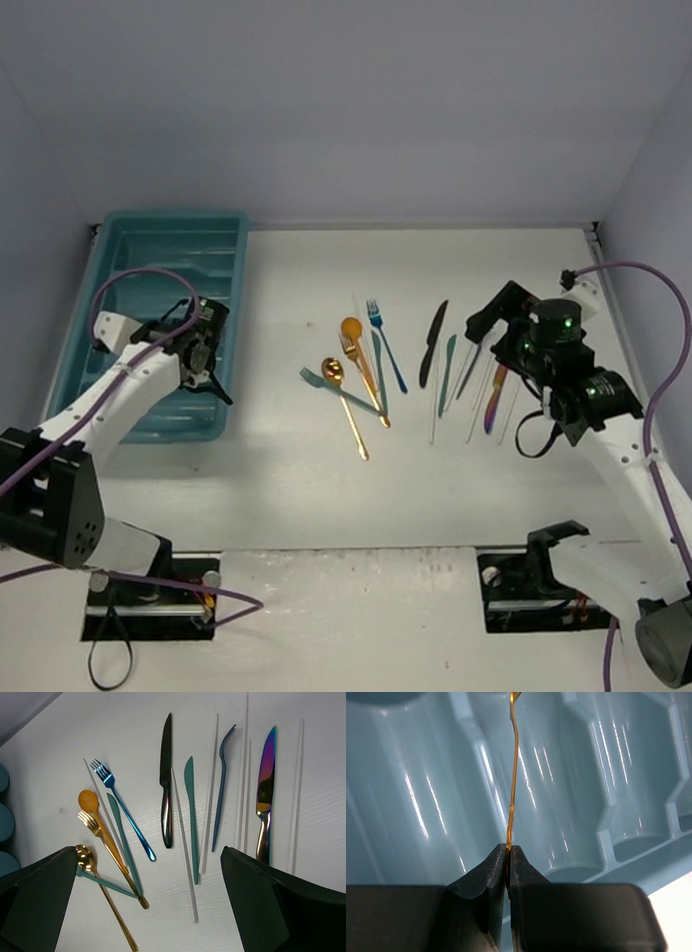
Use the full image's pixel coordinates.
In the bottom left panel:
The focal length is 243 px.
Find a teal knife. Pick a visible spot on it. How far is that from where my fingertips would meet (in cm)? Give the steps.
Where the fingertips would meet: pixel (147, 852), depth ≈ 14.9 cm
Teal knife: pixel (192, 813), depth ≈ 35.5 cm
Ahead = object depth - fingertip depth = 35.5 - 14.9 = 20.6 cm
Right of the fingertips ≈ 6.6 cm
Down from the fingertips ≈ -2.7 cm
Distance = √(ahead² + right² + down²) = √(20.6² + 6.6² + (-2.7)²) = 21.8 cm
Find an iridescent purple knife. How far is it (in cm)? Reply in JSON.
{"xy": [266, 775], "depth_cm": 30.7}
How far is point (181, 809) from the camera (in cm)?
36.7
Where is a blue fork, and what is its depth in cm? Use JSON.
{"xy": [125, 810], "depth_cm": 41.4}
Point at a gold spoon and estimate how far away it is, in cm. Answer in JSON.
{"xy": [116, 914], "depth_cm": 40.7}
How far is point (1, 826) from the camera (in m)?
0.535
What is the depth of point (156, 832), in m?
0.384
